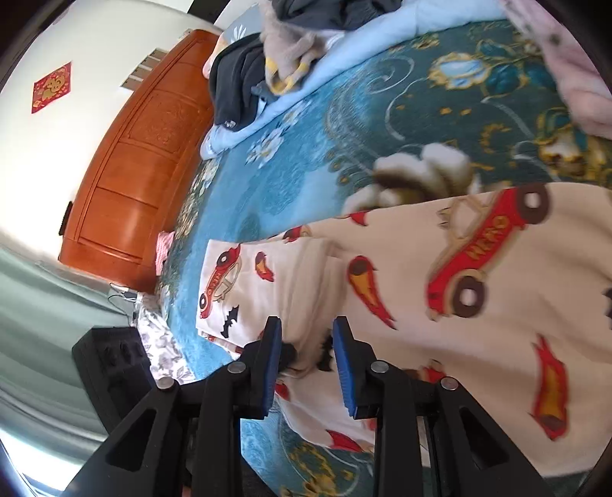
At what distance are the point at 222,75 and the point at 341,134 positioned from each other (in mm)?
364

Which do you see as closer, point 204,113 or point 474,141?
point 474,141

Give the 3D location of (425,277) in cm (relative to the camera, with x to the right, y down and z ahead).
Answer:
(6.7, 0.8, 12.0)

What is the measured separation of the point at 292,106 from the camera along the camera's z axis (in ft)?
1.292

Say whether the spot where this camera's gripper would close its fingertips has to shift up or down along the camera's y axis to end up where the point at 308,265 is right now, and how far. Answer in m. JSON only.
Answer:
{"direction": "up", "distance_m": 0.035}

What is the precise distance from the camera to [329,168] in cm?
23.5

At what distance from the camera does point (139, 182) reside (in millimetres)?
864

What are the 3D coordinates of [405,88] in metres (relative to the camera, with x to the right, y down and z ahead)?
(0.105, -0.184, 0.179)

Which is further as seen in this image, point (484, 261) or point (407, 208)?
point (407, 208)

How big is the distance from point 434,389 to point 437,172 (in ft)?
0.459

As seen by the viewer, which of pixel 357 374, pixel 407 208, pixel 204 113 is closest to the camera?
pixel 357 374

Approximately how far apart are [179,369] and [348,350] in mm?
902

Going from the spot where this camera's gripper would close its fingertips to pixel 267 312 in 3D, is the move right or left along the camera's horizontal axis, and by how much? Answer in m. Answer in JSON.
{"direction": "left", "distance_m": 0.036}

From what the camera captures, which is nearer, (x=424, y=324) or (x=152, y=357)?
(x=424, y=324)

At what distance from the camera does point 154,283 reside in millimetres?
965

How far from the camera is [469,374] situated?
8.5cm

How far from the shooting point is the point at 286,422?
162 mm

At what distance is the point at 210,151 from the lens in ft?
2.301

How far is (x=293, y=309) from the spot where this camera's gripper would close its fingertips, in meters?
0.046

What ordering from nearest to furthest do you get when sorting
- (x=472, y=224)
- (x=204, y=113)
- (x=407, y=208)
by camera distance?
1. (x=472, y=224)
2. (x=407, y=208)
3. (x=204, y=113)

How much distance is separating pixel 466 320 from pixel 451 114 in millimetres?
159

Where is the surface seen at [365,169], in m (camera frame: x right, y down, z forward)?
(0.053, -0.085, 0.195)

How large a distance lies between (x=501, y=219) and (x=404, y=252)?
0.211ft

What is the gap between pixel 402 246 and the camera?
0.453 feet

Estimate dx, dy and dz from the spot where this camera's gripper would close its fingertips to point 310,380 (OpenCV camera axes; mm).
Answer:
(2, 44, 18)

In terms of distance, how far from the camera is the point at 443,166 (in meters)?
0.135

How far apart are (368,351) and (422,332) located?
0.041 m
